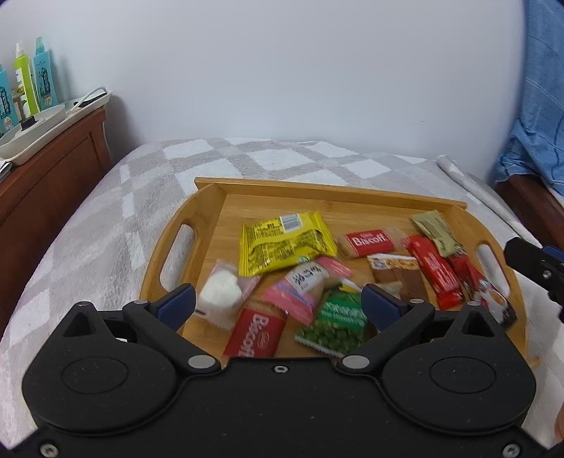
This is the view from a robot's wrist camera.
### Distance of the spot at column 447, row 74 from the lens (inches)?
Maybe 16.0 inches.

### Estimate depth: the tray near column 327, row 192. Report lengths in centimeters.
31.7 centimeters or so.

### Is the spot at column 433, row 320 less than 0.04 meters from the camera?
no

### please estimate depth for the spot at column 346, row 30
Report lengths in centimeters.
The depth is 38.1 centimeters.

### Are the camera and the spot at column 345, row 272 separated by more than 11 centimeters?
yes

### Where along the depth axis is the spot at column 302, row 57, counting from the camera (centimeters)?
Depth: 42.6 centimeters.

